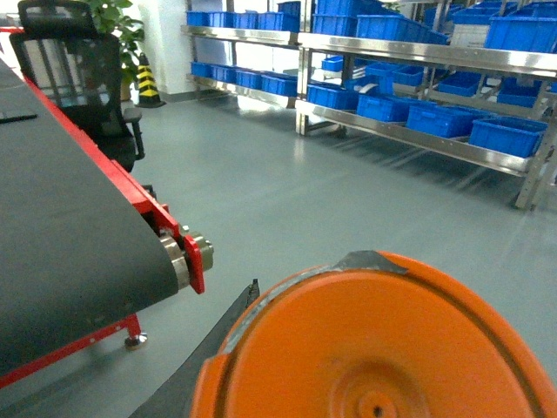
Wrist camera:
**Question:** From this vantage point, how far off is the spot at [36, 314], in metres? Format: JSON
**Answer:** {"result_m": 0.395}

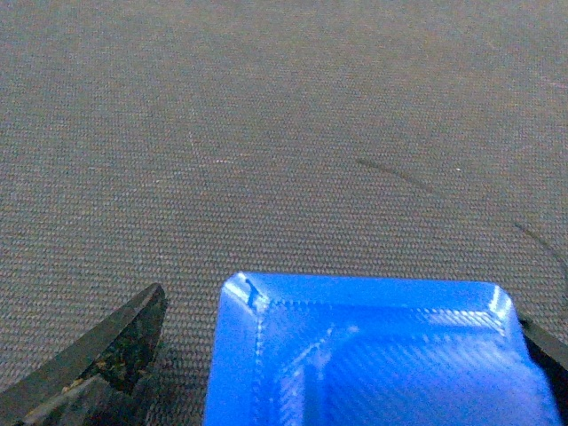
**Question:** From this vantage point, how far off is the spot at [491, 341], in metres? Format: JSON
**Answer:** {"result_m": 0.060}

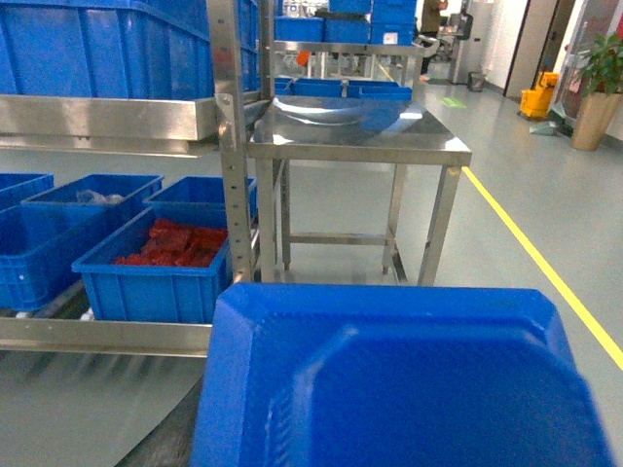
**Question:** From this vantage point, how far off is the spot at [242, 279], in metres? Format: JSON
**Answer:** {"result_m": 1.068}

